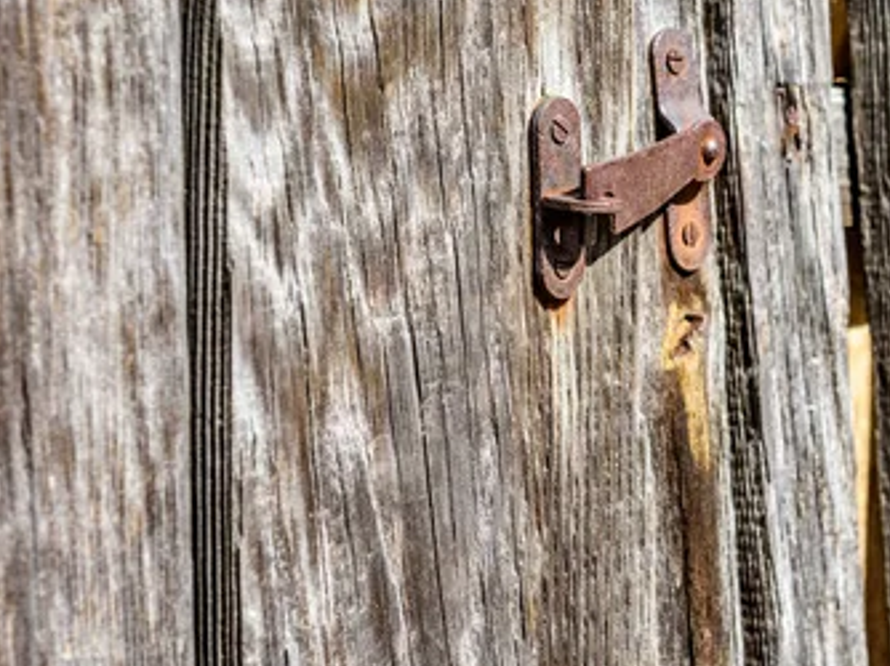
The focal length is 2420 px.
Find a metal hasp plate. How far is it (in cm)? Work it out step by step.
Pixel: (627, 174)
Opposite edges: (536, 283), (702, 94)
Apparent size = √((702 - 536)² + (283 - 94)²) = 252 px
Actual size ≈ 9.5 cm
Distance = focal length · actual size / apparent size = 2420 · 9.5 / 252 = 91.2 cm
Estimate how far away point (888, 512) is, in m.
1.058
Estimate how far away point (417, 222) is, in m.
0.856
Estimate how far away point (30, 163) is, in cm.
75.6
